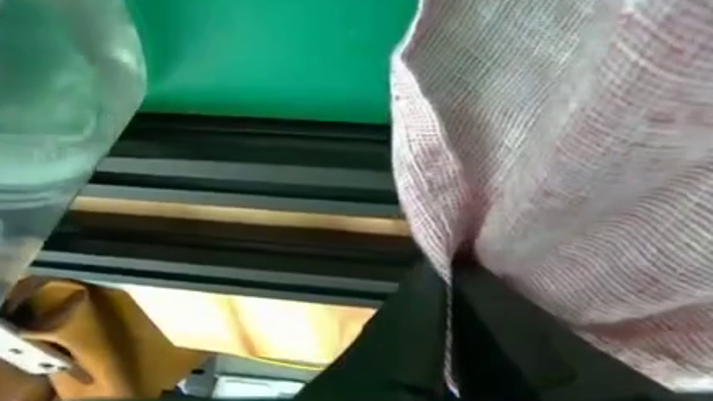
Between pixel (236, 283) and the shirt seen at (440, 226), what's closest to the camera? shirt seen at (440, 226)
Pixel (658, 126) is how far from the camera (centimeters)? 8.5
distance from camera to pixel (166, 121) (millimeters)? 159
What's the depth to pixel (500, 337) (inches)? 2.8
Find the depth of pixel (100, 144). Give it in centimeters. 14.4
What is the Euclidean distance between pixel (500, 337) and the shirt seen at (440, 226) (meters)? 0.029
